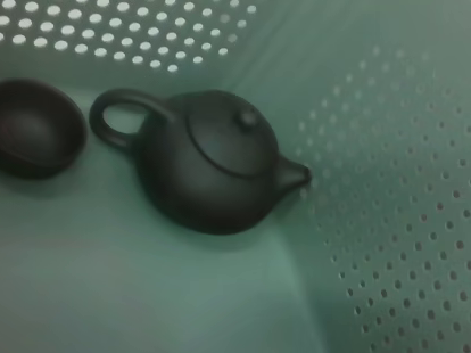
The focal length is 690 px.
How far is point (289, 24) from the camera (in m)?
0.37
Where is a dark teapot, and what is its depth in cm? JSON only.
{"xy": [214, 174], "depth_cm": 34.0}
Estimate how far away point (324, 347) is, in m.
0.38
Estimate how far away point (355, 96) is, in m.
0.35
